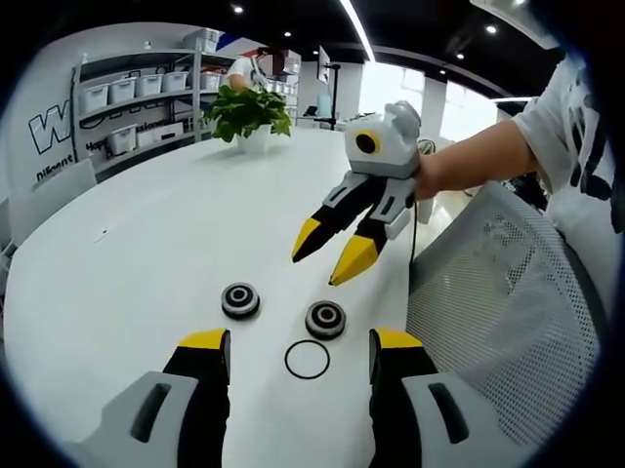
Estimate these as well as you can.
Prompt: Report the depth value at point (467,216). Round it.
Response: 23 centimetres.

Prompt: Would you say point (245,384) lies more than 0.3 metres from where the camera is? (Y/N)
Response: N.

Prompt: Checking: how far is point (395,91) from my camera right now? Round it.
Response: 389 centimetres.

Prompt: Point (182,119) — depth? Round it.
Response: 206 centimetres.

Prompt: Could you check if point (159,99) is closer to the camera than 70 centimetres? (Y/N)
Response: N.

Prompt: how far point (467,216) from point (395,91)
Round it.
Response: 551 centimetres.

